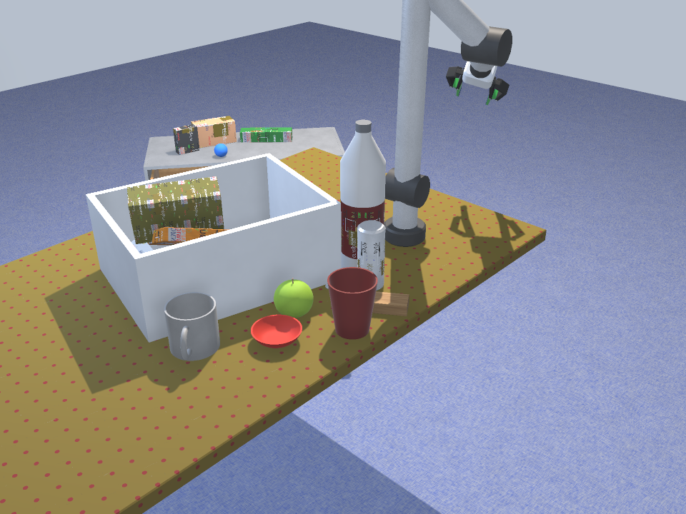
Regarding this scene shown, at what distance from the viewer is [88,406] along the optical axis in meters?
1.156

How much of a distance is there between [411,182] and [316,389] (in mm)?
527

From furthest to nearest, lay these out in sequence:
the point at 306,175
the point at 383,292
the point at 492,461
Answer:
the point at 492,461, the point at 306,175, the point at 383,292

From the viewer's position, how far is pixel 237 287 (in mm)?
1353

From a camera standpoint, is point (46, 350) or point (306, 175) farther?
point (306, 175)

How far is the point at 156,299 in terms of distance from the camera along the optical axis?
127.1 centimetres

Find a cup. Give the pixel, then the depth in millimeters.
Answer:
(352, 305), 1258 millimeters

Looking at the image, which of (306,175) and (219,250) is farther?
(306,175)

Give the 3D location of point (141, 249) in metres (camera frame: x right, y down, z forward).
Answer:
(-0.385, -0.014, 1.407)

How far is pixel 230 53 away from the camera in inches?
247.98

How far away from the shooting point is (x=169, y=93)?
5.344 meters

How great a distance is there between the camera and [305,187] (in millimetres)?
1481

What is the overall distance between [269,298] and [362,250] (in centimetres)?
20.1

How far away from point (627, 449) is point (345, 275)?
136.7 centimetres

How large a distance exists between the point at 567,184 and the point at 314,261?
2.820 m

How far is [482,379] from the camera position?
8.275 feet

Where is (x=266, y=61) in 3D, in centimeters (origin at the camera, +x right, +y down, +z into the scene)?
(-63.6, -162.3, 609.5)

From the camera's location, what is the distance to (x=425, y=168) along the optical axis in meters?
4.115

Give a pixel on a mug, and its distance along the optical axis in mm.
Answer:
[194,331], 1227 mm
